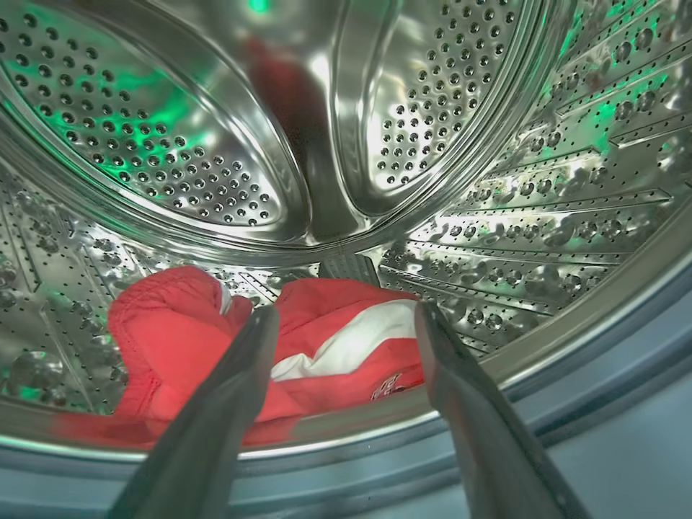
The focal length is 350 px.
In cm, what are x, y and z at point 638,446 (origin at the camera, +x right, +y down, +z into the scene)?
(10.0, 6.4, 11.7)

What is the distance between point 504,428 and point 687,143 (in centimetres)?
25.0

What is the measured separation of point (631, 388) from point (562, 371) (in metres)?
0.025

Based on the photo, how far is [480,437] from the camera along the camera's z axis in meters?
0.064

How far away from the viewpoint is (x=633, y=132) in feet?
0.769

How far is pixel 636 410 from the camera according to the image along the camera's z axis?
123 millimetres

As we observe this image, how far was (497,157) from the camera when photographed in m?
0.334

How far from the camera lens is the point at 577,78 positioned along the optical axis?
0.892ft

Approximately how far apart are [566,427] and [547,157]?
0.233 m

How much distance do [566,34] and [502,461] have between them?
337 millimetres

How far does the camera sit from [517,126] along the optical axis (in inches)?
12.51

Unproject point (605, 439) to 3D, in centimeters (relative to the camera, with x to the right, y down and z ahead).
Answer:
(9.5, 6.6, 12.6)

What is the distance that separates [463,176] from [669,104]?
0.552 feet

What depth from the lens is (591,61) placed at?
10.26 inches

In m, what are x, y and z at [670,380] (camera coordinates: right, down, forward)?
(0.113, 0.042, 0.118)

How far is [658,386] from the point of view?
0.121m

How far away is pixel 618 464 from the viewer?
119 mm
